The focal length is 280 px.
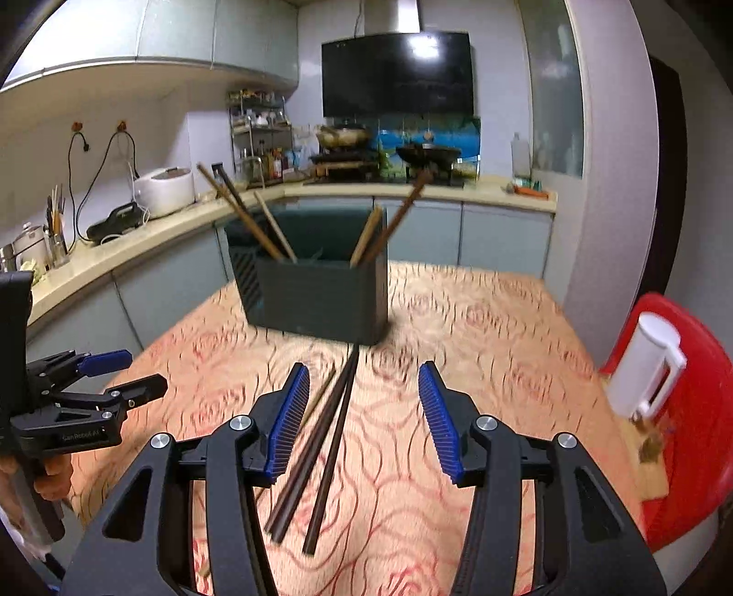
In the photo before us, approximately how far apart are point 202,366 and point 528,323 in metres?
0.482

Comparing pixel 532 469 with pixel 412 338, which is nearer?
pixel 532 469

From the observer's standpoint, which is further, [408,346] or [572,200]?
[572,200]

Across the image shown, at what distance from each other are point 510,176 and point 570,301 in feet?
3.027

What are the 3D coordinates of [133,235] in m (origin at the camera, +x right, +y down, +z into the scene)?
(-0.789, -0.222, 0.706)

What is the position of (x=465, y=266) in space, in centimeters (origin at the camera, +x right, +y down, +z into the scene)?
(42.7, -14.6, 113.3)

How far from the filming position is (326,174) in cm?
141.6

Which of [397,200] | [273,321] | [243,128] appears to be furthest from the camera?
[243,128]

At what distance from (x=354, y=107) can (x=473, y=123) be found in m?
0.672

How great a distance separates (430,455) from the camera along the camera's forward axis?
0.221m

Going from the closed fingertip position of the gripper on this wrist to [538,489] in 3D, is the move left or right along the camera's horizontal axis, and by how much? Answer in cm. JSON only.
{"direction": "right", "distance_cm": 5.1}

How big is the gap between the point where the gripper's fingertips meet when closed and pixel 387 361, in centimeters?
21.6

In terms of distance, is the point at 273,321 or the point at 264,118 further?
the point at 264,118

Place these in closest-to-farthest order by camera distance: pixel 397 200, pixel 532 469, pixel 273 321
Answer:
pixel 532 469 < pixel 273 321 < pixel 397 200

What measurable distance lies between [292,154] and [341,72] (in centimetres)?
59.9

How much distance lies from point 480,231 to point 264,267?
0.945 m

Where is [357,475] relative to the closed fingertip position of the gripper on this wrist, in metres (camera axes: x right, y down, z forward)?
(-0.007, 0.112, 0.078)

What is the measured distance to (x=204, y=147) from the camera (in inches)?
43.64

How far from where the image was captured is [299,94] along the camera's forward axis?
1454mm

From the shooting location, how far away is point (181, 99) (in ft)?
2.932

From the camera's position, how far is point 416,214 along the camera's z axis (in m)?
1.099

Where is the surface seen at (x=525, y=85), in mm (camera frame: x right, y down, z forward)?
(900, -1205, 1030)

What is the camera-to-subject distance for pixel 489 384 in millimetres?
290

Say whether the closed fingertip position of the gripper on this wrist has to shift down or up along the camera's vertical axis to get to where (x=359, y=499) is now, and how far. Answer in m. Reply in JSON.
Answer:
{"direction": "down", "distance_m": 0.124}

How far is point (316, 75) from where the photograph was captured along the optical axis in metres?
1.362

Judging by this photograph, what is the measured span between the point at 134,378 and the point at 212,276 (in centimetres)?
68.3

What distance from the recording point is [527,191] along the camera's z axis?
3.204ft
